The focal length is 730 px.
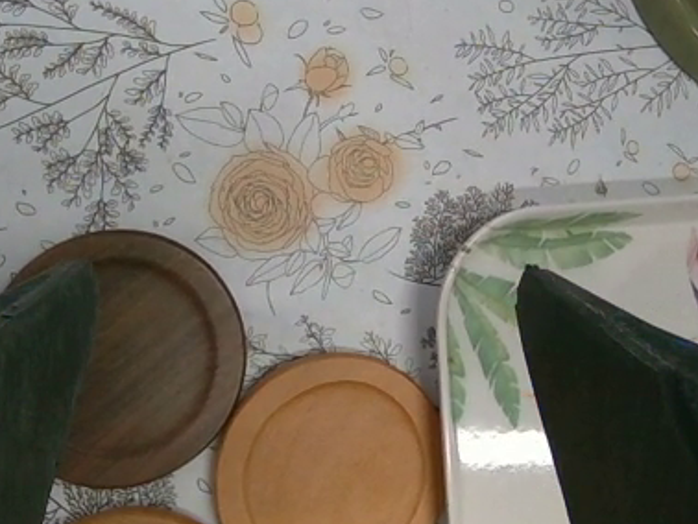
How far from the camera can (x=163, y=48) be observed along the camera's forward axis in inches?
10.18

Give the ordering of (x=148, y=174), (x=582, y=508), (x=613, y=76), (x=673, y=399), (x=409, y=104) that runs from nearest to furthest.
(x=673, y=399)
(x=582, y=508)
(x=148, y=174)
(x=409, y=104)
(x=613, y=76)

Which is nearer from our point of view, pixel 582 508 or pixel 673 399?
pixel 673 399

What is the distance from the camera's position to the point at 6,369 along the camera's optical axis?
10.7cm

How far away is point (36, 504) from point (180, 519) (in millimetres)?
148

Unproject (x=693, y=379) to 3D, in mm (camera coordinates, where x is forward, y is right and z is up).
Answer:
(91, 42, -14)

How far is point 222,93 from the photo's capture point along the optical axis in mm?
265

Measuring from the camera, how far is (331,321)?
0.917 ft

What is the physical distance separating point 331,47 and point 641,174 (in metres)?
0.146

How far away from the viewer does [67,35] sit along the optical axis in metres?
0.249

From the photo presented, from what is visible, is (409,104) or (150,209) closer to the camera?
(150,209)

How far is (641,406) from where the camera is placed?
9.9cm

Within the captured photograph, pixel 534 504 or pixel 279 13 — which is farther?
pixel 534 504

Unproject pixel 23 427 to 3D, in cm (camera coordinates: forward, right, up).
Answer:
(11.5, -5.2, -2.6)

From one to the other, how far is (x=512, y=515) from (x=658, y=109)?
0.182 metres

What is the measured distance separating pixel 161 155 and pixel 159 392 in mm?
85

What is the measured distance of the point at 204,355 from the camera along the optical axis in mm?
261

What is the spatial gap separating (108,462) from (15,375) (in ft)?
0.510

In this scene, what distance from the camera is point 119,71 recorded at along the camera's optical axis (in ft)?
0.835

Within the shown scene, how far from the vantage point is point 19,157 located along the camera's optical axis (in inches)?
9.71

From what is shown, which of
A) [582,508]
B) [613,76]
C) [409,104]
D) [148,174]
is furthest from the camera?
[613,76]

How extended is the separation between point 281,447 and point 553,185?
15.2 cm

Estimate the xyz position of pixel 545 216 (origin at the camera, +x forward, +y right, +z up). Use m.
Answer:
(0.287, 0.077, 0.018)
